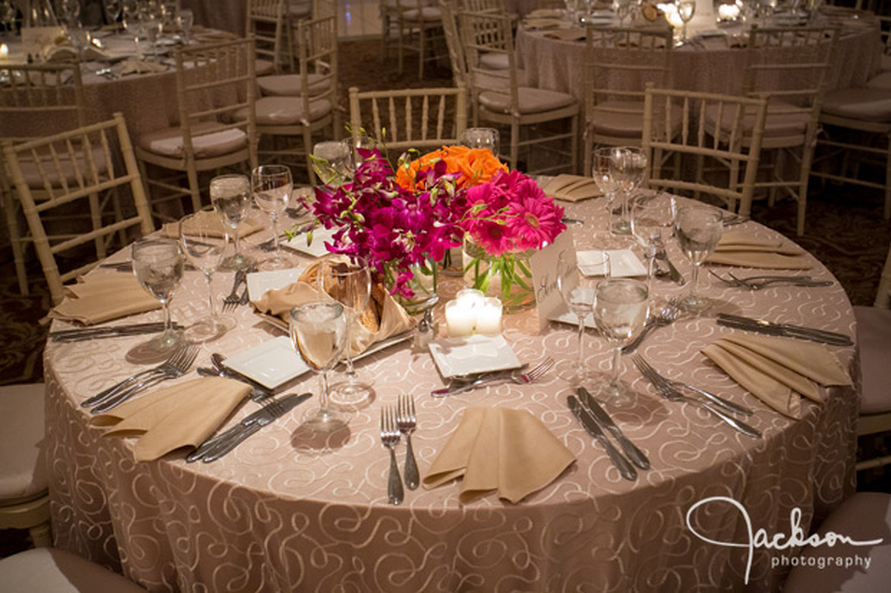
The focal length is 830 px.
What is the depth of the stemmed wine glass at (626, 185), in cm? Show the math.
Edge pixels: (628, 146), (628, 234)
Physical size ≈ 20.7 cm
Apparent size = 234 − 146 = 88 px
Depth = focal length × physical size ÷ apparent size = 830 × 20.7 ÷ 88 = 195.2 cm
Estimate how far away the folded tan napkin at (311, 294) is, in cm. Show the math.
Edge pixels: (251, 299), (414, 326)
Physical size ≈ 30.7 cm
Apparent size = √((414 − 251)² + (326 − 299)²) = 165 px
Depth = focal length × physical size ÷ apparent size = 830 × 30.7 ÷ 165 = 154.4 cm
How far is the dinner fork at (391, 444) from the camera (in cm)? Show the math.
Edge pixels: (388, 406), (395, 505)
Physical size ≈ 15.2 cm
Apparent size = √((395 − 388)² + (505 − 406)²) = 99 px
Depth = focal length × physical size ÷ apparent size = 830 × 15.2 ÷ 99 = 127.4 cm
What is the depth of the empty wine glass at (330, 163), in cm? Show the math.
Edge pixels: (332, 141), (332, 184)
Physical size ≈ 11.4 cm
Apparent size = 184 − 141 = 43 px
Depth = focal length × physical size ÷ apparent size = 830 × 11.4 ÷ 43 = 220.0 cm
